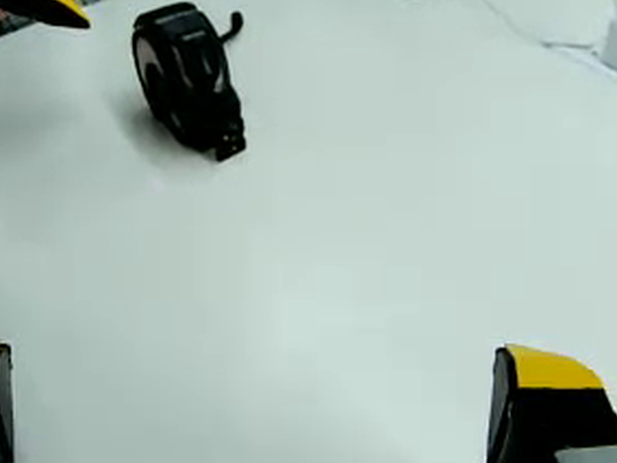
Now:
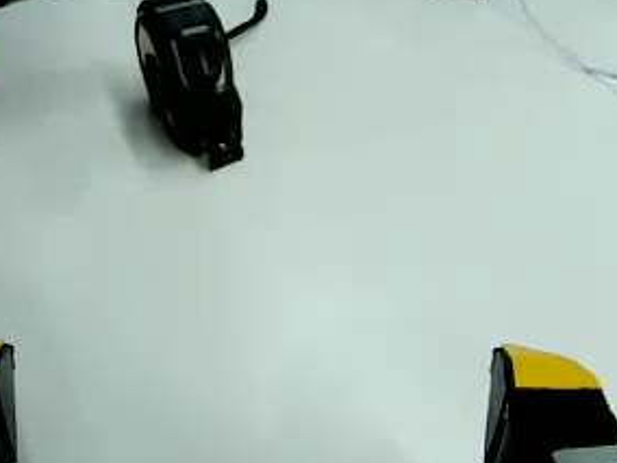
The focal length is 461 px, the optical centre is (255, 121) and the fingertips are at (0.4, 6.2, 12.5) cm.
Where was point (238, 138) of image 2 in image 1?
[240, 129]
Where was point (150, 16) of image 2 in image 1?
[150, 28]
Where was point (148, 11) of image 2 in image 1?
[147, 24]
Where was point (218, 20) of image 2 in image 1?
[211, 26]
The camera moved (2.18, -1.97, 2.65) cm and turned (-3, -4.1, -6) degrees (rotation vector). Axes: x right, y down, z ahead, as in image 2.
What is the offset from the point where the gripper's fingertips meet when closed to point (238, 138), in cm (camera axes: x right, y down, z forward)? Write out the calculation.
Same point in image 1: (240, 129)
Lens distortion: small
Without the rotation = (240, 129) rotated by (3, 4.1, 6) degrees = (273, 105)
Shift in x = 273 − 238 = 35 px
Pixels from centre = 273 − 255 = 18 px
Depth = (focal length × move right − pixels from centre × move ahead) ÷ shift = (461 × 2.18 − 18 × 2.65) ÷ 35 = (1004.98 − 47.7) ÷ 35 = 957.28 ÷ 35 = 27.4 cm
Right of the camera = (x − centre x) × depth ÷ focal length = (238 − 255) × 27.4 ÷ 461 = -1.0 cm
Down from the camera = (y − centre y) × depth ÷ focal length = (138 − 121) × 27.4 ÷ 461 = 1.0 cm
Offset = (right, down, depth) − fingertips = (-1.0, 1.0, 27.4) − (0.4, 6.2, 12.5) = (-1.4, -5.2, 14.9) cm
If I closed now, would that point be between the fingertips? no
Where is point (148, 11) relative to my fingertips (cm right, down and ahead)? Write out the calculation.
Same point in image 1: (147, 24)
Lens distortion: small
Without the rotation = (147, 24) rotated by (3, 4.1, 6) degrees = (192, -9)
Shift in x = 192 − 148 = 44 px
Pixels from centre = 192 − 255 = -63 px
Depth = (focal length × move right − pixels from centre × move ahead) ÷ shift = (461 × 2.18 − (-63) × 2.65) ÷ 44 = (1004.98 − (-166.95)) ÷ 44 = 1171.93 ÷ 44 = 26.6 cm
Right of the camera ≈ -6.4 cm
Down from the camera ≈ -6.6 cm
Offset = (right, down, depth) − fingertips = (-6.4, -6.6, 26.6) − (0.4, 6.2, 12.5) = (-6.8, -12.8, 14.1) cm
If I closed now, would that point be between the fingertips? no
